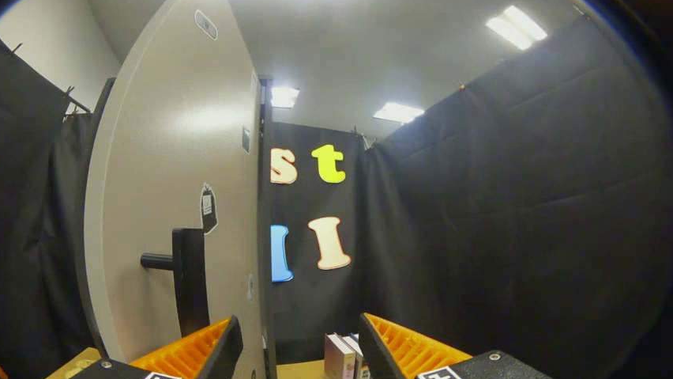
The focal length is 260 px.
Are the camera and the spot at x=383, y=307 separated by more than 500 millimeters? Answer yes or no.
no

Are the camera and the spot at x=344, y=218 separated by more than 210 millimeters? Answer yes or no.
yes

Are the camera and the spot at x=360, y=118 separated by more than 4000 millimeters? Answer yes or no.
no

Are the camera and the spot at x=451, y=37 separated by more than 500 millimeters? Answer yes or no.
yes

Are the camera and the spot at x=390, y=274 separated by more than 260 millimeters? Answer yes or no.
yes

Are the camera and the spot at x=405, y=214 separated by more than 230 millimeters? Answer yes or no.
yes

